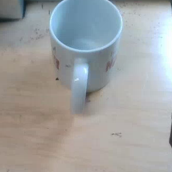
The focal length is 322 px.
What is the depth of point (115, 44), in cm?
34.4
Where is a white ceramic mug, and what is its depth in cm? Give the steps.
Location: (87, 23)
Edge pixels: (53, 57), (117, 48)
Apparent span = √((117 − 53)² + (57 − 48)²) = 65 px
Physical span ≈ 7.5 cm
Depth = focal length × physical span ÷ apparent span = 322 × 7.5 ÷ 65 = 37.2 cm
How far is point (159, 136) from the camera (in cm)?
37.5
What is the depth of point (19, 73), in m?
0.432
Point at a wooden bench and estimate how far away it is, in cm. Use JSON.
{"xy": [10, 119], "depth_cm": 39.7}
